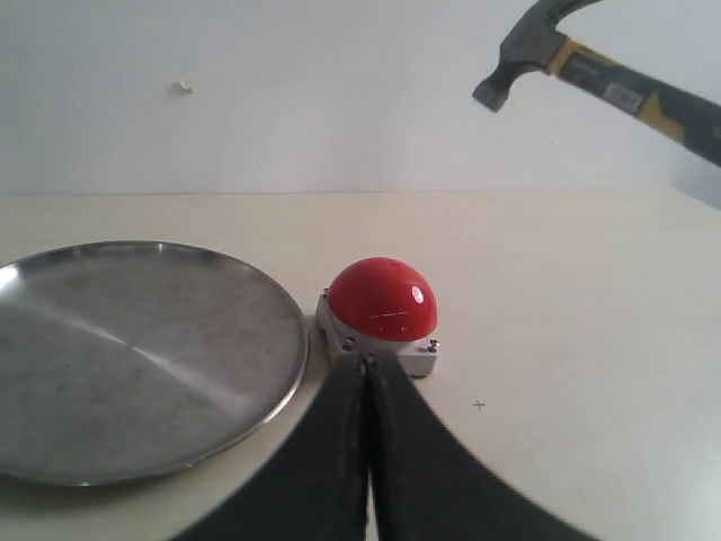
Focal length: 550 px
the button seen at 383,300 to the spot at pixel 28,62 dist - 40.2 cm.
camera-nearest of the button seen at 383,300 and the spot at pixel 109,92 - The button seen at 383,300.
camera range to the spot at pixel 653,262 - 73.1 cm.
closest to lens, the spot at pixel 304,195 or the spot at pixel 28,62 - The spot at pixel 28,62.
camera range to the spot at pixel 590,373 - 49.2 cm.
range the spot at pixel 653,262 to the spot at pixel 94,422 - 67.7 cm.
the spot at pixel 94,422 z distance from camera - 34.8 cm.
